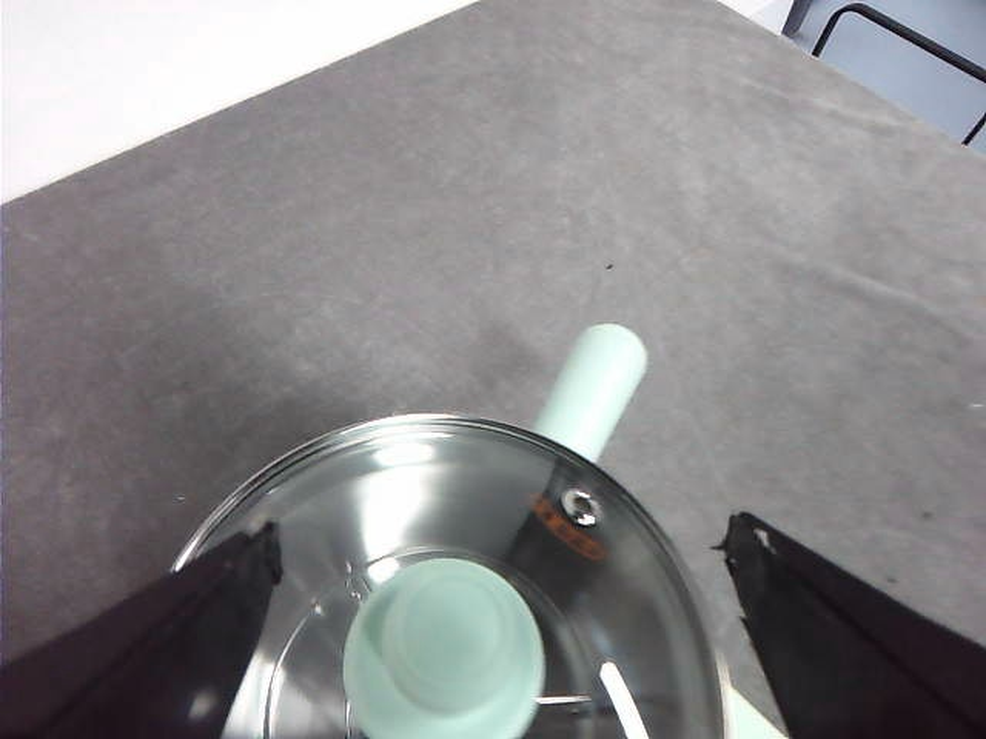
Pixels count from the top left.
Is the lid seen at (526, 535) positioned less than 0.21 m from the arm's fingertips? yes
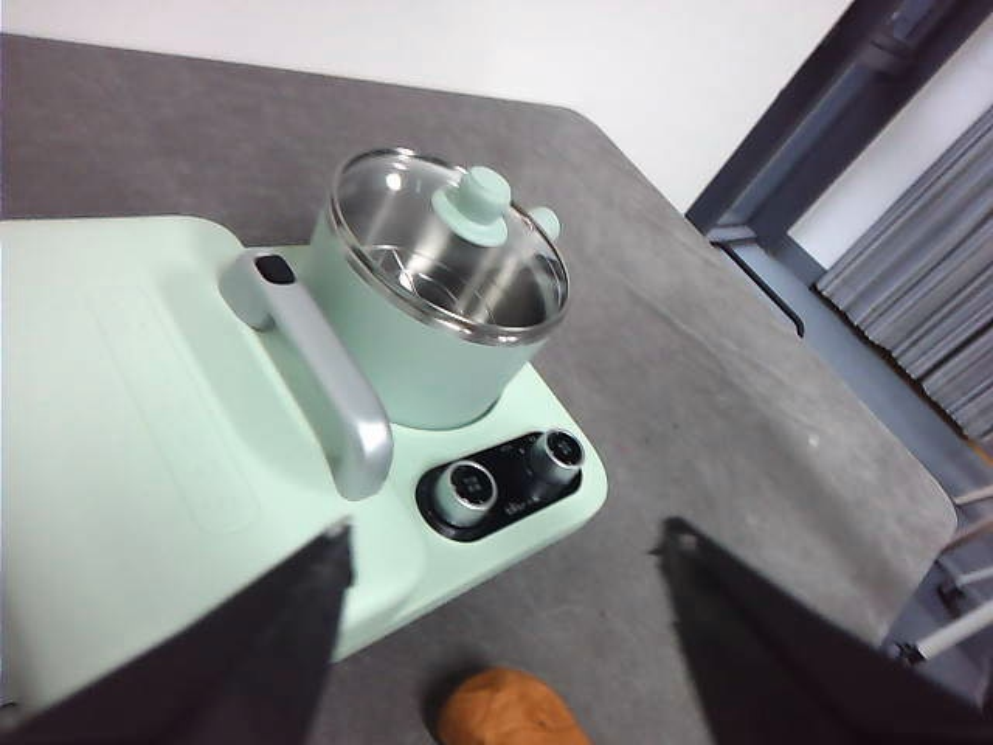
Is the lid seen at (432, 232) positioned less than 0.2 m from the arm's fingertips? no
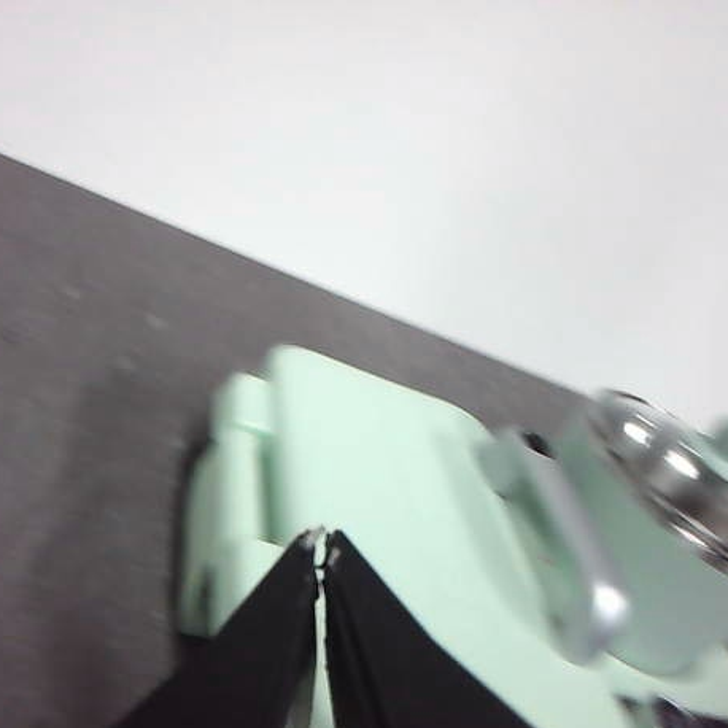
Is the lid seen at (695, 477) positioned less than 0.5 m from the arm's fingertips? yes
